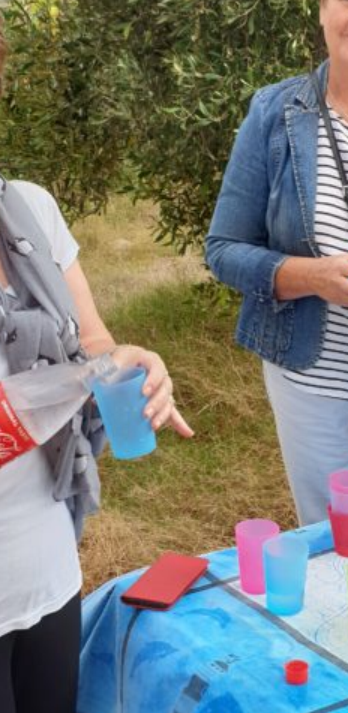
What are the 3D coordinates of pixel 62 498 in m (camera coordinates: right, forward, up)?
(-0.21, 2.19, -0.27)

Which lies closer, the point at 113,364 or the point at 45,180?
the point at 113,364

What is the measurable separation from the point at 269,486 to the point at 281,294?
2.47m

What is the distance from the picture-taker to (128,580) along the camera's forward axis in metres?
2.46

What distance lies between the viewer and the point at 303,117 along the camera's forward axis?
9.29 feet

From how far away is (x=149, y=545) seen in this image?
4.66 metres

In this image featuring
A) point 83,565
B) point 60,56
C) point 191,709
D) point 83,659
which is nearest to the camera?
point 191,709

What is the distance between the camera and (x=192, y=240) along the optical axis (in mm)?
6740

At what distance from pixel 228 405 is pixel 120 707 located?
12.0ft

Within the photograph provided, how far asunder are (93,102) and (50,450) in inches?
182

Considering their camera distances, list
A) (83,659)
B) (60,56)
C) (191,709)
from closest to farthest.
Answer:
(191,709) < (83,659) < (60,56)

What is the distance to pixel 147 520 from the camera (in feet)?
16.3

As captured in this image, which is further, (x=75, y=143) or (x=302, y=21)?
(x=75, y=143)

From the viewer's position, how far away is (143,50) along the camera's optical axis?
5.81m

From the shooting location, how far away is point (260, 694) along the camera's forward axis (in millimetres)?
1956

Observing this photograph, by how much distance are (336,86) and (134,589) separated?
134cm

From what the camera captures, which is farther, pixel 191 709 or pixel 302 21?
pixel 302 21

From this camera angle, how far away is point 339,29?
2.72 meters

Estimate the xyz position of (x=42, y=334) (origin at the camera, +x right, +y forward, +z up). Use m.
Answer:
(-0.24, 2.11, 0.04)

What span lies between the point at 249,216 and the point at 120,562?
6.50 ft

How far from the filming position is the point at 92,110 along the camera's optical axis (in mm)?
6519

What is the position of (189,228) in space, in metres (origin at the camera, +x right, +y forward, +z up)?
(0.09, 6.69, 0.74)

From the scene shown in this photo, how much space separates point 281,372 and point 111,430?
0.98 meters
